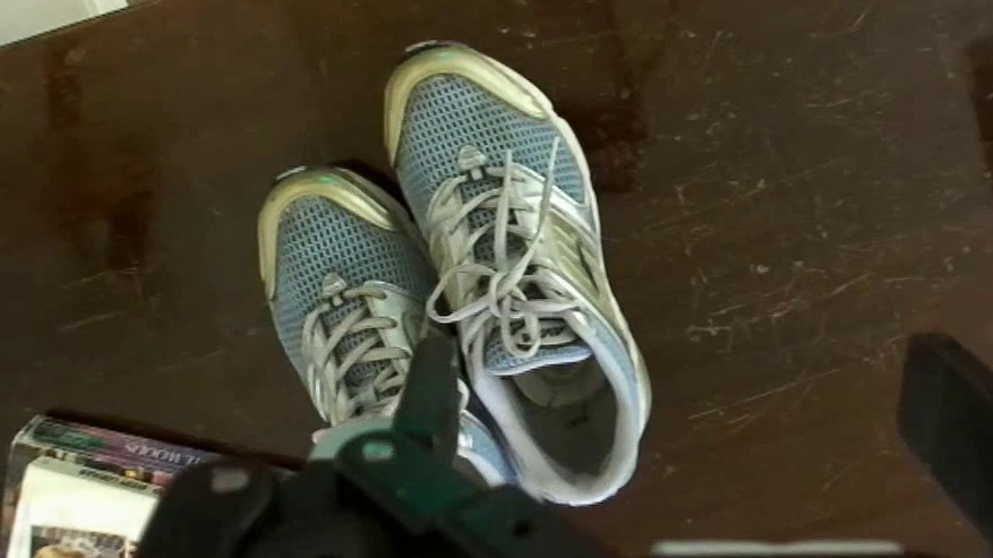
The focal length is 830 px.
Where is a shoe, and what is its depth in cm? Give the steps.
Position in the image: (486, 157)
Opposite edges: (452, 44), (583, 503)
Apparent size = sqrt((583 - 452)^2 + (503 - 44)^2) = 477 px
Real size ≈ 25.1 cm
Distance from the camera = focal length * real size / apparent size = 830 * 25.1 / 477 = 43.7 cm
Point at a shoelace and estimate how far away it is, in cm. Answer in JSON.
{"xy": [506, 310], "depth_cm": 39.3}
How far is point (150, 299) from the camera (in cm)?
52.5
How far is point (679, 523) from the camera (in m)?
0.540
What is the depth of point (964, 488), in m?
0.139
